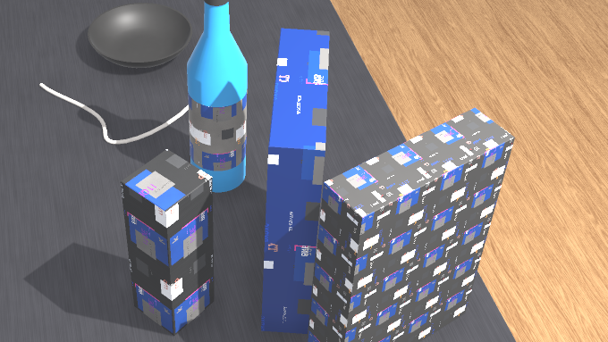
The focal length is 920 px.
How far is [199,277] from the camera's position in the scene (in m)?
1.060

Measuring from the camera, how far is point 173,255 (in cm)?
99.0

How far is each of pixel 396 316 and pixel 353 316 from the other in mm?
83

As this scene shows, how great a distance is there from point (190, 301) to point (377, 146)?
40.9 cm

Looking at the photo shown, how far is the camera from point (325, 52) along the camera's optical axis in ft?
3.307

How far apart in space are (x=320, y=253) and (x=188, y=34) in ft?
2.135

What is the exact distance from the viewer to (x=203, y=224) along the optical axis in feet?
3.311

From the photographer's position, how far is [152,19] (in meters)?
1.518

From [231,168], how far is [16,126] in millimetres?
341

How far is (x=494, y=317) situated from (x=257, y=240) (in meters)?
0.314

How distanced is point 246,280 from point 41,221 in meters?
0.286

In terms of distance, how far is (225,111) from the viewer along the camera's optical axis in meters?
1.162

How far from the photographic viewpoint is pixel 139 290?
1075 millimetres

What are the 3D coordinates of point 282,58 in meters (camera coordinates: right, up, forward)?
(-0.024, 0.121, 0.995)

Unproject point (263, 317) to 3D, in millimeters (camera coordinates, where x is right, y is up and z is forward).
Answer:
(-47, -171, 1073)

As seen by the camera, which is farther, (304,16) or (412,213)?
(304,16)

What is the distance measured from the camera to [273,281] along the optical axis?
3.375 ft

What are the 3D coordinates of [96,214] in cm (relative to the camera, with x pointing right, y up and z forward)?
(-27.5, -5.8, 121.4)

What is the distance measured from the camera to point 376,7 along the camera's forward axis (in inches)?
110.73
